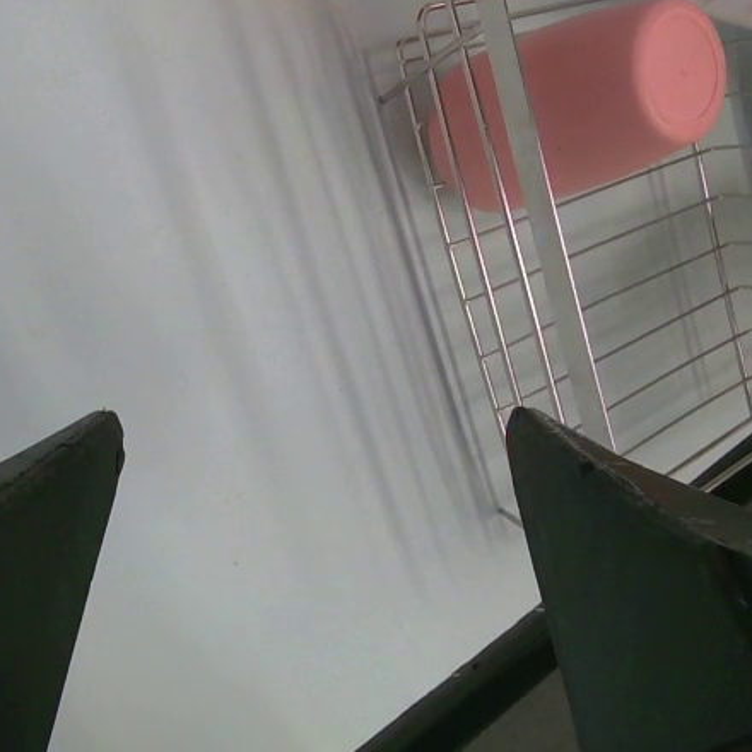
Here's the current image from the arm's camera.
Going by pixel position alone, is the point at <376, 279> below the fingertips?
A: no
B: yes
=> A
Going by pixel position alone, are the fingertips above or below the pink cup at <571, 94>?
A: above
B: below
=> B
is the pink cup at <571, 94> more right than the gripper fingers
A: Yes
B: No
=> A
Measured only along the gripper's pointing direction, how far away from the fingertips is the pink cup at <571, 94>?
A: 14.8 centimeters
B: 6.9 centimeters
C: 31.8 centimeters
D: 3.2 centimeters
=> A
